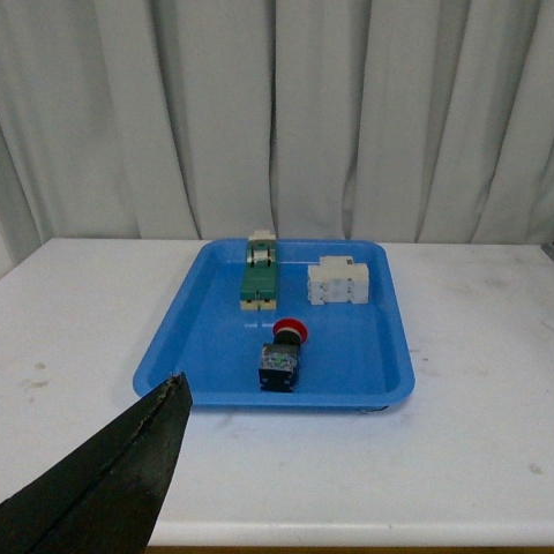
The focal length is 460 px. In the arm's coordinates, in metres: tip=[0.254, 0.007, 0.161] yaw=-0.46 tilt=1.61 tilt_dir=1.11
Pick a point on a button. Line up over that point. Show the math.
Button: pixel (282, 357)
Going straight down, the gripper lands: below the image
Gap right in the image ≈ -0.048 m
Gap up in the image ≈ 0.294 m
Image right, in the arm's axes = (cos(yaw), sin(yaw)) = (cos(-0.46), sin(-0.46)) = (0.896, -0.444)
Image up, in the arm's axes = (-sin(yaw), cos(yaw)) = (0.444, 0.896)
Move = gap right * image right + gap up * image up = -0.048 * (0.896, -0.444) + 0.294 * (0.444, 0.896) = (0.088, 0.285) m
New position = tip + move = (0.254, 0.007) + (0.088, 0.285) = (0.342, 0.292) m
Distance to move = sqrt(0.088^2 + 0.285^2) = 0.298 m
Lined up already (within 0.02 m)? 0.298 >= 0.02, so no
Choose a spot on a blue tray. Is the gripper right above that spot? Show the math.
Blue tray: pixel (361, 369)
Going straight down, the gripper lands: below the image
Gap right in the image ≈ 0.035 m
Gap up in the image ≈ 0.317 m
Image right, in the arm's axes = (cos(yaw), sin(yaw)) = (cos(-0.46), sin(-0.46)) = (0.896, -0.444)
Image up, in the arm's axes = (-sin(yaw), cos(yaw)) = (0.444, 0.896)
Move = gap right * image right + gap up * image up = 0.035 * (0.896, -0.444) + 0.317 * (0.444, 0.896) = (0.172, 0.268) m
New position = tip + move = (0.254, 0.007) + (0.172, 0.268) = (0.426, 0.275) m
Distance to move = sqrt(0.172^2 + 0.268^2) = 0.318 m
Lined up (within 0.02 m)? 0.318 >= 0.02, so no
